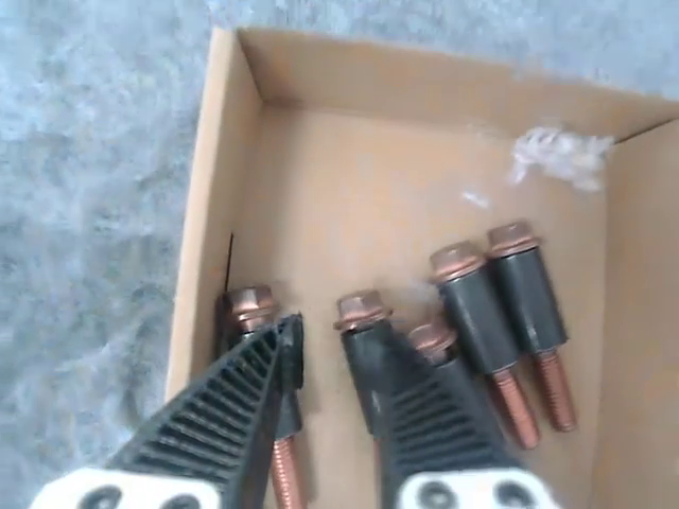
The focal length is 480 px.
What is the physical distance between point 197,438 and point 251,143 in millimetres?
130

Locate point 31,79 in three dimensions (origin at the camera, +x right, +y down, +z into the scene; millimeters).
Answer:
(-119, -68, 189)

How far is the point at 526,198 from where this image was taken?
0.208m

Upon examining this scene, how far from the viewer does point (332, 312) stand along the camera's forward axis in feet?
0.632

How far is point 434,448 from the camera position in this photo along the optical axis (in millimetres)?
85

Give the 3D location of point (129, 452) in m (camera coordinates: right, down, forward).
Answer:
(-0.035, 0.035, 0.083)

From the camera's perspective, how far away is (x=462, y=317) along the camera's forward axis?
0.600 ft

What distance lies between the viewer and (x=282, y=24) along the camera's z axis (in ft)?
0.660

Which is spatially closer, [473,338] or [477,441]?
[477,441]

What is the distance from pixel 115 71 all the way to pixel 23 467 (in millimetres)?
152

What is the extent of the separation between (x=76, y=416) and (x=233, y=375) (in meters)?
0.104

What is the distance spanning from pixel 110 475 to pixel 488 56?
0.206 meters

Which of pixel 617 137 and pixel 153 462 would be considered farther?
pixel 617 137

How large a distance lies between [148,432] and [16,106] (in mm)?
161

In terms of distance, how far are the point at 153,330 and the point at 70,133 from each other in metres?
0.084

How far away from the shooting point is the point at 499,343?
181mm

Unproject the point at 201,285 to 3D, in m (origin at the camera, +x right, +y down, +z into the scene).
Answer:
(-0.040, 0.010, 0.144)

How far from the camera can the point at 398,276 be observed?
19.7cm

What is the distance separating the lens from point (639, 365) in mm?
193

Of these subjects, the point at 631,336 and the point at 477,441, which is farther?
the point at 631,336

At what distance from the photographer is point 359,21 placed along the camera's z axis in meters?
0.204
